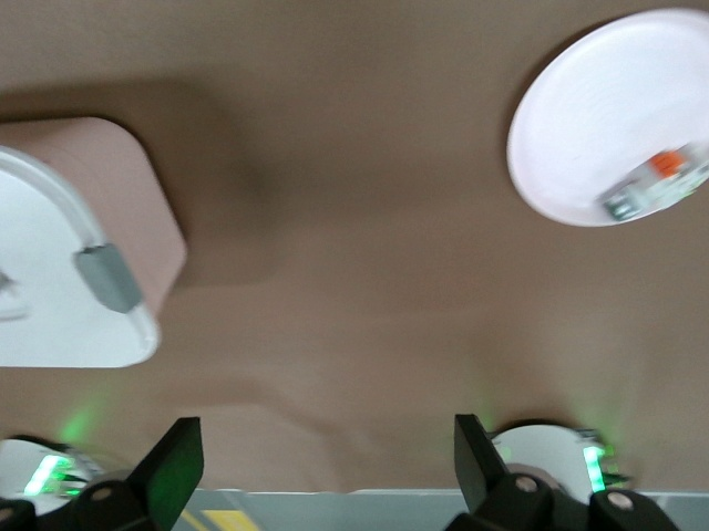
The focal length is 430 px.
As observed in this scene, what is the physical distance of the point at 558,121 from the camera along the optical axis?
1.244ft

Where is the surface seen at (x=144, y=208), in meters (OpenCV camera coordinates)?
(-0.210, -0.058, 0.422)

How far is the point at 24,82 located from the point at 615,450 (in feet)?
3.038

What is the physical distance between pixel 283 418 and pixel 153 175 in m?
0.474

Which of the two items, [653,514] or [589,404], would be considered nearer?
[653,514]

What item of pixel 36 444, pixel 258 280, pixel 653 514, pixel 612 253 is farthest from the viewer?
pixel 36 444

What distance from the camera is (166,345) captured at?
654mm

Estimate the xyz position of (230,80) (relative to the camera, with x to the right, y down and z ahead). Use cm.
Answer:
(-11.6, -17.3, 39.4)

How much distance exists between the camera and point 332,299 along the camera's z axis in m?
0.550

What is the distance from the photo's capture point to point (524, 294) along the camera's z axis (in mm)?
509

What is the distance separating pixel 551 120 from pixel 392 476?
0.706m

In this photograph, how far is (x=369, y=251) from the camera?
1.629 ft

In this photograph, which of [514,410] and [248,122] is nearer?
[248,122]

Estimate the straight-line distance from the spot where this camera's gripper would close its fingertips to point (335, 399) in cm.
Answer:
54.7

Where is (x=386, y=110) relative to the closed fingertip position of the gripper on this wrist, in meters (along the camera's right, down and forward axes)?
(0.038, -0.205, 0.231)

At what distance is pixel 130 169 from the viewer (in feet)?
1.336

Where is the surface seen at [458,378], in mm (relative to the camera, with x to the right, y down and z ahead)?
(147, 162, 621)

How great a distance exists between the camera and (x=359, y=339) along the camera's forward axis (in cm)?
59.1

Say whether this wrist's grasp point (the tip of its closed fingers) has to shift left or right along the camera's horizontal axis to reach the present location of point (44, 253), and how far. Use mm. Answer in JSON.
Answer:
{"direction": "left", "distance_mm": 241}

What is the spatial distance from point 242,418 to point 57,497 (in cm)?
48.5

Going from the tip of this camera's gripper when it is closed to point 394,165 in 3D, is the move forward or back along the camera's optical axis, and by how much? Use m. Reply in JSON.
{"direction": "forward", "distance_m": 0.263}

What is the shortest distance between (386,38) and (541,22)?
12.4 cm

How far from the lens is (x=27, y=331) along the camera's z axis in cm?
41.0

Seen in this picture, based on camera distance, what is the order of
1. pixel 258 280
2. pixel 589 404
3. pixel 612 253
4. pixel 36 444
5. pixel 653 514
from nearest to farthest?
1. pixel 653 514
2. pixel 612 253
3. pixel 258 280
4. pixel 589 404
5. pixel 36 444

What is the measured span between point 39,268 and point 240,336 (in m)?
0.300

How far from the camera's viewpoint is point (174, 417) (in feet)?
2.572

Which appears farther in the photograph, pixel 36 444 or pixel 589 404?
pixel 36 444
